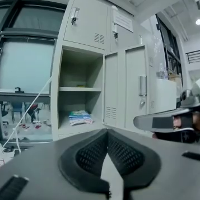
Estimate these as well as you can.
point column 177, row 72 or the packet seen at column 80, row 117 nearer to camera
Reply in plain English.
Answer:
The packet seen at column 80, row 117, I think.
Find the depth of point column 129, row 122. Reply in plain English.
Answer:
That's 40.8 cm.
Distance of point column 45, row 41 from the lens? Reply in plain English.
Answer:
89.0 cm or so.
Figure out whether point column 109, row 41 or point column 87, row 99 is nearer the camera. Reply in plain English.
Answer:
Closer: point column 109, row 41
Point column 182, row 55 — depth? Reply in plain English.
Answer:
Point column 182, row 55 sits about 305.7 cm away.
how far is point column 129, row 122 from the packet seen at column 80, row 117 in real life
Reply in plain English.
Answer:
Approximately 26.8 cm.
